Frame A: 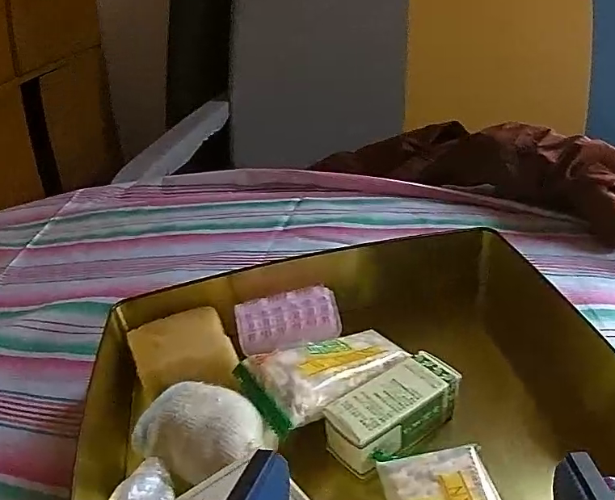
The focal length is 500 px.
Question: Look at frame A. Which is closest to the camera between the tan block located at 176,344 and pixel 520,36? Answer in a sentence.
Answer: That would be the tan block located at 176,344.

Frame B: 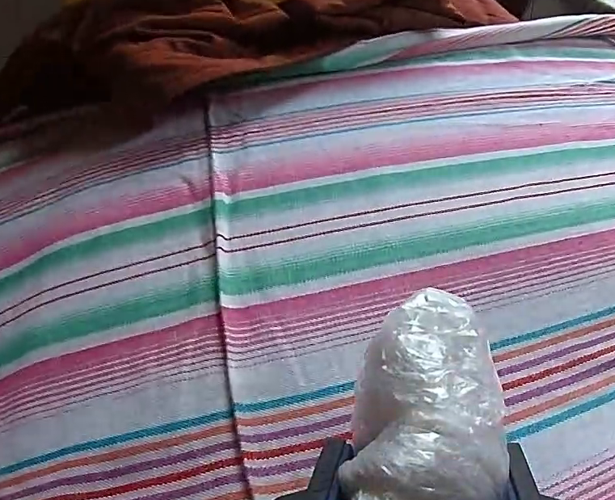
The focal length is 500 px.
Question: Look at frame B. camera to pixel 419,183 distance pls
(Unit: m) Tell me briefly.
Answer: Maybe 0.208 m.

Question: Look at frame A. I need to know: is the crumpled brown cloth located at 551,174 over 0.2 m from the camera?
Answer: Yep

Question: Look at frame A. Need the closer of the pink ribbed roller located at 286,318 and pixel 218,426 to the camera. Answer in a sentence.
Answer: Pixel 218,426 is nearer.

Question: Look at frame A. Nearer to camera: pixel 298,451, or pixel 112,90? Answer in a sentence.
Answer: That's pixel 298,451.

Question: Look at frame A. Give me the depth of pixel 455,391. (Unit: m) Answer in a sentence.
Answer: Its depth is about 0.246 m.

